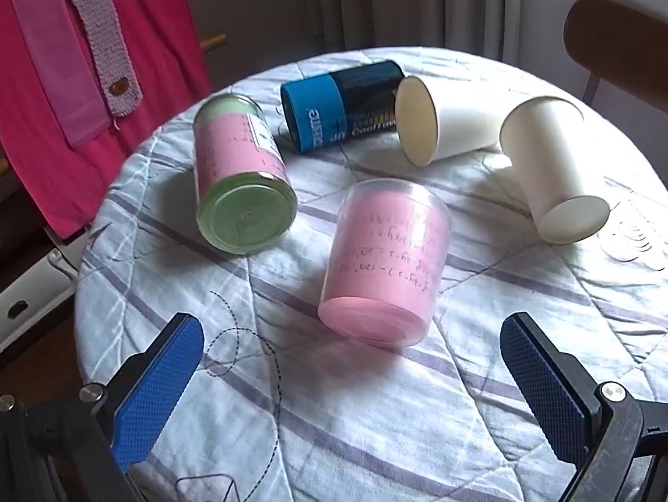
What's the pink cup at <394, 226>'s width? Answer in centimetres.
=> ~5.5 centimetres
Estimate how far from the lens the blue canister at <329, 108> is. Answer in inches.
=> ~11.2 inches
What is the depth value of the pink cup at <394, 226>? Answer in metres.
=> ~0.168 metres
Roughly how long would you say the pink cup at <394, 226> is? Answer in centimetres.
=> ~8.6 centimetres
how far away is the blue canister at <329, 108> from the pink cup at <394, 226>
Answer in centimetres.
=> ~15.2 centimetres
